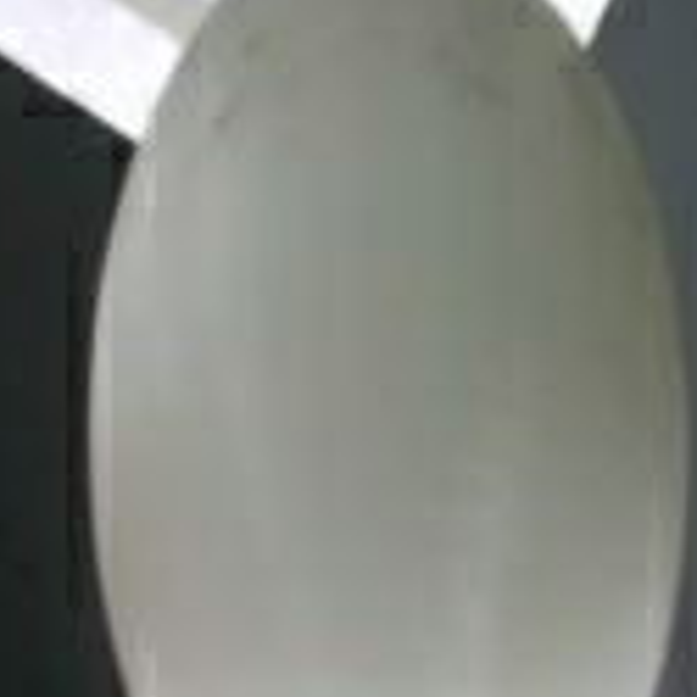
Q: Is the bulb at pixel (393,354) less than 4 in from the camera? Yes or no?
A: yes
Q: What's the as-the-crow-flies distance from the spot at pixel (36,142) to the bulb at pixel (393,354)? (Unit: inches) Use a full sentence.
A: The distance of the spot at pixel (36,142) from the bulb at pixel (393,354) is about 8.1 in.
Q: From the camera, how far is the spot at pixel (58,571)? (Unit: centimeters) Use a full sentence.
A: Measured from the camera, the spot at pixel (58,571) is 32.7 cm away.
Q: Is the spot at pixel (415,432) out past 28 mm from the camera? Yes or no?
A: yes
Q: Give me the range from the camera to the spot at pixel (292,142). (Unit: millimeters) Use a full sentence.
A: In this image, the depth of the spot at pixel (292,142) is roughly 71 mm.
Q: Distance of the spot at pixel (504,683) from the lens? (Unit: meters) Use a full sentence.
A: The distance from the camera to the spot at pixel (504,683) is 0.073 m.
